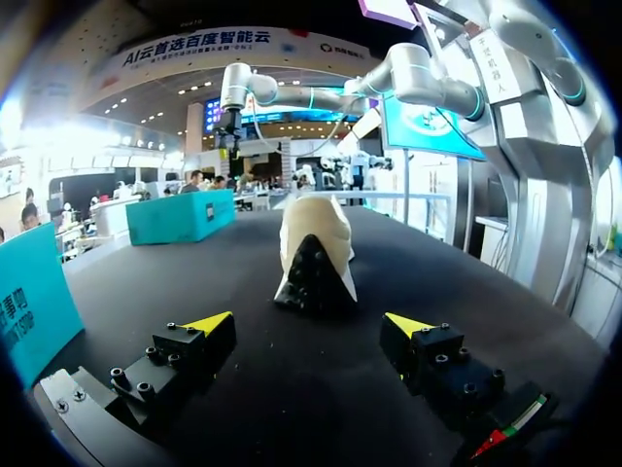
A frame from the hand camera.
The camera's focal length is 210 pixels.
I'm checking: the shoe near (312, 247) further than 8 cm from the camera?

Yes.

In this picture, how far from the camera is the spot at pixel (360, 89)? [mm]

635 mm.

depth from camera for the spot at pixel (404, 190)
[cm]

158.0 cm.

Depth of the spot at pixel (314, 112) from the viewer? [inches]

253.0 in.

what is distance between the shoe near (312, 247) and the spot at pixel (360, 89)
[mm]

763 mm.

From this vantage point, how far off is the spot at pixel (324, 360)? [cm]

14.6 cm.

